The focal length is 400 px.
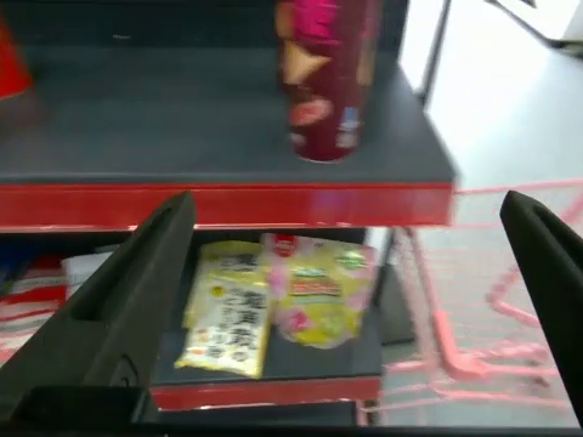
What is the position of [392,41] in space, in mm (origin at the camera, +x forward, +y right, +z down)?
(534, 139, -241)

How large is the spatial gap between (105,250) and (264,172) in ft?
1.80

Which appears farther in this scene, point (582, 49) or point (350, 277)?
point (582, 49)

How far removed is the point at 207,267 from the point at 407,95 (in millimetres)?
490

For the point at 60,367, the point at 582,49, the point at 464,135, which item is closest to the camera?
the point at 60,367

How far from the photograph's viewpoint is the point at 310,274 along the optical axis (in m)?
0.60

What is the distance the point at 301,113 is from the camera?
33.0cm

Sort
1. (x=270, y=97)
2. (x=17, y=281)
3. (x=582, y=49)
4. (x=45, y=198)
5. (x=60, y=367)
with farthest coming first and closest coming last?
(x=582, y=49), (x=17, y=281), (x=270, y=97), (x=45, y=198), (x=60, y=367)

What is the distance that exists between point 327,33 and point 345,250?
1.186 feet

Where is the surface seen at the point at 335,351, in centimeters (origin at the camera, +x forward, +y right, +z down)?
(67.2, 7.6, 22.7)

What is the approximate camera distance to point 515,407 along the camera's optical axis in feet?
3.48

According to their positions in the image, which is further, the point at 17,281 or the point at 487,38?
the point at 487,38

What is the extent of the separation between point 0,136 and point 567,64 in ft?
10.94

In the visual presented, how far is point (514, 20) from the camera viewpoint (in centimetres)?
301.4

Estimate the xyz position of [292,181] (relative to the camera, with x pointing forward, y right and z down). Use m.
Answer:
(0.342, 0.001, -0.031)

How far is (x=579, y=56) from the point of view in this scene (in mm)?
2751

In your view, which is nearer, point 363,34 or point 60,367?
point 60,367

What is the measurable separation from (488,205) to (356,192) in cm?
160.6

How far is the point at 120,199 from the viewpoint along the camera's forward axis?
343 millimetres

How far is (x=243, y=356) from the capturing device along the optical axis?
25.62 inches

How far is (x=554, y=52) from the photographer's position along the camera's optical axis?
2.77 metres

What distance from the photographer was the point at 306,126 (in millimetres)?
334

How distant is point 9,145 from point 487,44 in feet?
10.53
